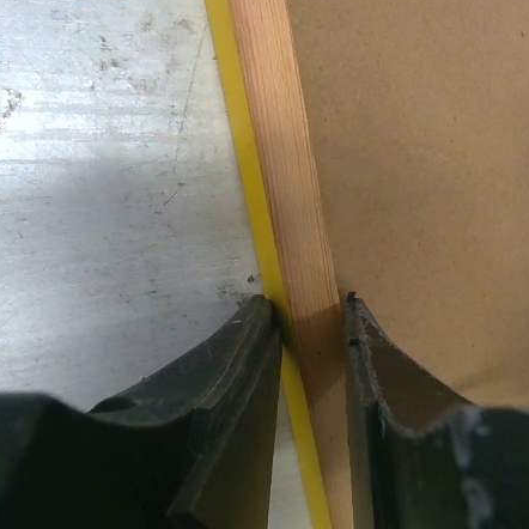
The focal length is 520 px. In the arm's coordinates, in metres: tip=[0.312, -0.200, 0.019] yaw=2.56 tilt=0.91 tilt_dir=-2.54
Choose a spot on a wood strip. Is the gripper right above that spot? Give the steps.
Wood strip: at (314, 277)
Spot straight below the gripper: (309, 307)
Gap right in the image ≈ 0.002 m
Gap up in the image ≈ 0.008 m
Image right, in the arm's axes = (cos(yaw), sin(yaw)) = (cos(2.56), sin(2.56)) = (-0.836, 0.549)
Image up, in the arm's axes = (-sin(yaw), cos(yaw)) = (-0.549, -0.836)
Move = gap right × image right + gap up × image up = 0.002 × (-0.836, 0.549) + 0.008 × (-0.549, -0.836) = (-0.006, -0.006) m
Goal = tip + move = (0.312, -0.200) + (-0.006, -0.006) = (0.306, -0.206) m
Distance to move = √((-0.006)² + (-0.006)²) = 0.008 m
Lined up (within 0.02 m)? 0.008 < 0.02, so yes
